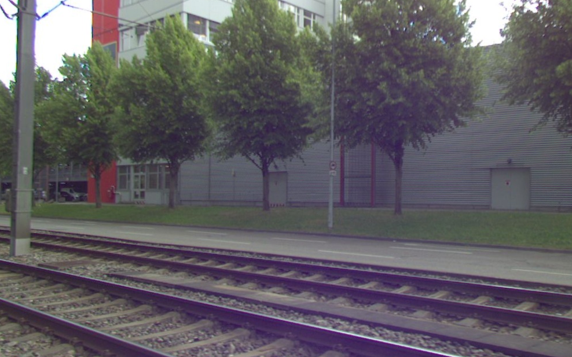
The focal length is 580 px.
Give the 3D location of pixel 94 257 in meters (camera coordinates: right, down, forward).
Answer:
(-4.24, 1.73, 13.52)

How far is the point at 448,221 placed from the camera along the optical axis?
936 inches

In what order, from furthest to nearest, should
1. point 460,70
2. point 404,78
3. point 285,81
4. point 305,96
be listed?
1. point 285,81
2. point 305,96
3. point 460,70
4. point 404,78

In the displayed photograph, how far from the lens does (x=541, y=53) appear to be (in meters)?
19.8

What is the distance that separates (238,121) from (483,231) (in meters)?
15.3

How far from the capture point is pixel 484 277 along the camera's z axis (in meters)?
10.5

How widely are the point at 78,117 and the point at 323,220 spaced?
24.0m

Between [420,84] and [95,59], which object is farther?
[95,59]

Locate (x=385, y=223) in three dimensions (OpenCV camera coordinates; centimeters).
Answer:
(449, 196, 2542)

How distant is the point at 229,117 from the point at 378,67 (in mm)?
10147

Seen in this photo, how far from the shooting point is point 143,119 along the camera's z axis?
37.1 metres

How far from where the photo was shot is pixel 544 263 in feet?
43.6

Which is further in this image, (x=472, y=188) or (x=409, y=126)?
(x=472, y=188)

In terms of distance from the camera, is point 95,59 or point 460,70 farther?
point 95,59

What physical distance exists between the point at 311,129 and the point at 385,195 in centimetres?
766

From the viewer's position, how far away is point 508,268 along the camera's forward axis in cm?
1213

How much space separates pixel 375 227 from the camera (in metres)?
25.2

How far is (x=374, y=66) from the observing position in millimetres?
25173

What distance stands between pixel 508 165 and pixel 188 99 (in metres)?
20.3

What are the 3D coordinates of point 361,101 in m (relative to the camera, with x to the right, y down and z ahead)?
(3.42, -3.35, 25.56)

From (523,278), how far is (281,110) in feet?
73.9

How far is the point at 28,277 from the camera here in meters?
10.8

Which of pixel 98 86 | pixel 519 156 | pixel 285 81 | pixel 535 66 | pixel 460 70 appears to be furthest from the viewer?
pixel 98 86
